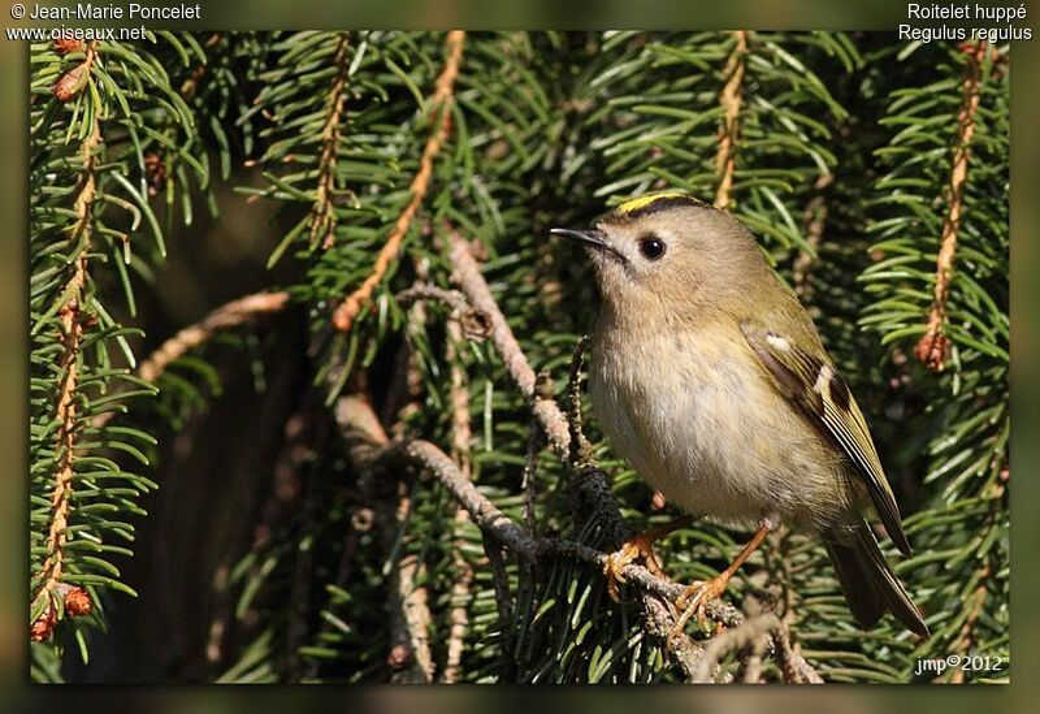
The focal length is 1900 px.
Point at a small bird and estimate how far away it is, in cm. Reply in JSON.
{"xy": [731, 399], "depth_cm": 29.1}
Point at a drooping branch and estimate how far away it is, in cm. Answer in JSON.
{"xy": [66, 388], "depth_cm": 28.3}
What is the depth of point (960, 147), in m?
0.304
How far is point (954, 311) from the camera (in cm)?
29.9
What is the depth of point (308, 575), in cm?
31.9
